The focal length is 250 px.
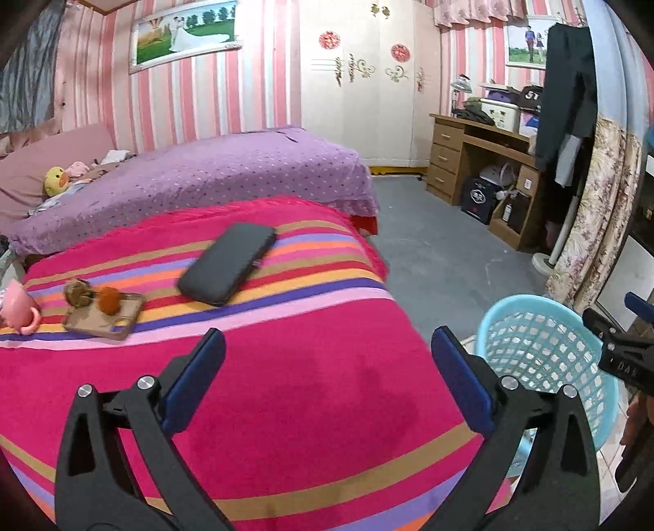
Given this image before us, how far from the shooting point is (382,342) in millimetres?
220

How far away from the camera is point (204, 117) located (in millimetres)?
2221

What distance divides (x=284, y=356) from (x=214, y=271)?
141mm

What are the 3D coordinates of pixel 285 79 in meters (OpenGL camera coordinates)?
(-0.463, 1.995, -2.254)

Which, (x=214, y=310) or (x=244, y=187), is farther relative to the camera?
(x=244, y=187)

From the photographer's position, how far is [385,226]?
153.5 cm

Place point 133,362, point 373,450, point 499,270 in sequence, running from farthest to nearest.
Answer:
point 499,270
point 133,362
point 373,450

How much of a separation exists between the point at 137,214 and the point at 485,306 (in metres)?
1.52

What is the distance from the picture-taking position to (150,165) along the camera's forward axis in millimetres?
1216

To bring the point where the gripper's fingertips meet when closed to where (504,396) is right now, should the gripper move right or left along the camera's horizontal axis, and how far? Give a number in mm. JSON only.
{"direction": "right", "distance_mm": 56}

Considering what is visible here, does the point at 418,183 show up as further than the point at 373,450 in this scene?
Yes

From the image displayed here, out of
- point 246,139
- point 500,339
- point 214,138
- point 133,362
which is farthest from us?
point 214,138

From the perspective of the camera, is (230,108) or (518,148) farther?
(230,108)

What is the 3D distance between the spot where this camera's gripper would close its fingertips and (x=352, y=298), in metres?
0.14

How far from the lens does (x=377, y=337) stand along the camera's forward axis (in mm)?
225

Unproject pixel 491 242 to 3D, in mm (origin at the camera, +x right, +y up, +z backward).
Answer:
(1083, 118, -1409)

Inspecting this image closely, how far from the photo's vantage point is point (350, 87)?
1.97 m

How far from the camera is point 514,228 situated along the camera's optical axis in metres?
1.35

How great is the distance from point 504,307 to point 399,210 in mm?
1579

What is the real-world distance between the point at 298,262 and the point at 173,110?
289.7 cm

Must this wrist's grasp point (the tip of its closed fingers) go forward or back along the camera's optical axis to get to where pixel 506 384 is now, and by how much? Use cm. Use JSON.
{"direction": "back", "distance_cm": 7.0}

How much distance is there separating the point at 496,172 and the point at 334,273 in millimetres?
1926

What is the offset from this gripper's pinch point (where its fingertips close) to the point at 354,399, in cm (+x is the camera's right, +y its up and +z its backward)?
(2.1, -7.3, -4.3)

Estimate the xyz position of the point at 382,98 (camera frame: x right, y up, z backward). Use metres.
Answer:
(0.550, 1.606, -2.096)

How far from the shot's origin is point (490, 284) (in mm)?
1063

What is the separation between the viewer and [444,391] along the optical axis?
0.18 m

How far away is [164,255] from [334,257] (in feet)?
0.83
